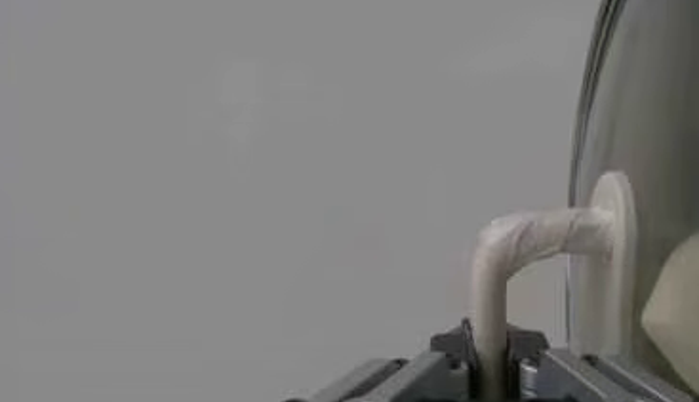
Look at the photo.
Query: What distance is pixel (x=96, y=124) from the camera at? Reply in plain English.
Result: Estimated at 51.4 centimetres.
Query: What distance is pixel (x=467, y=164) from the camera at? Reply in plain English.
Result: Estimated at 50.2 centimetres.
Query: What distance is pixel (x=332, y=191) from the camera at? Reply in plain English.
Result: Estimated at 50.8 centimetres.
Query: What distance is pixel (x=99, y=286) from the camera at? Reply in plain English.
Result: Estimated at 50.9 centimetres.
Query: What distance is pixel (x=288, y=233) from the camera at? Reply in plain English.
Result: Estimated at 50.4 centimetres.
Query: What distance is pixel (x=86, y=305) from the camera at? Reply in plain English.
Result: Estimated at 50.9 centimetres.
